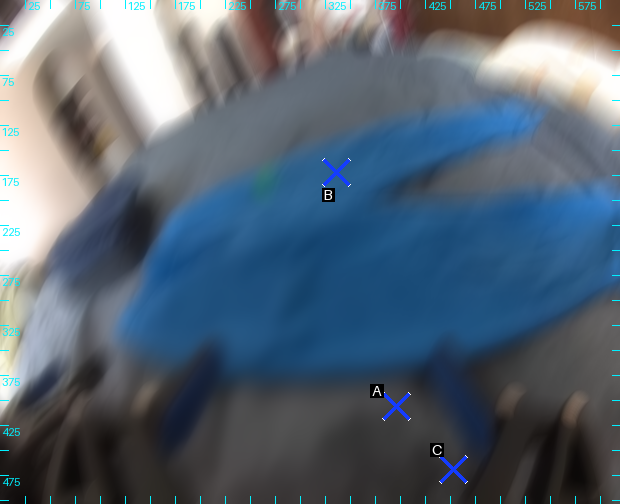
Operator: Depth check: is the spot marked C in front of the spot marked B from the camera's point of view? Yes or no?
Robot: Yes
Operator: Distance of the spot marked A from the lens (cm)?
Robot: I'd estimate 12.2 cm.
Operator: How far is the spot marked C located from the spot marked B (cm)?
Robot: 32.7 cm or so.
